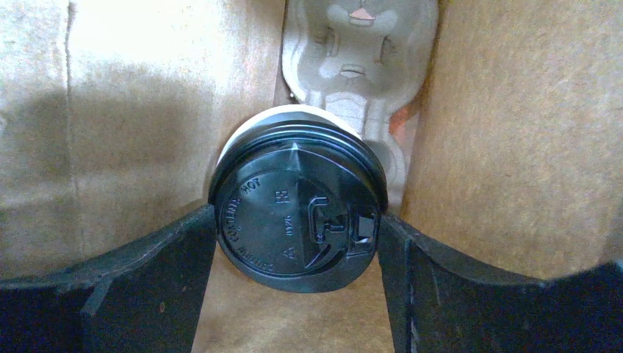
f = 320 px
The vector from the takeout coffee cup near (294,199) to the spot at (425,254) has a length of 64 millimetres.
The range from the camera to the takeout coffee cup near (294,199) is 137 millimetres.
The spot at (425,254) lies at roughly 87 millimetres from the camera.
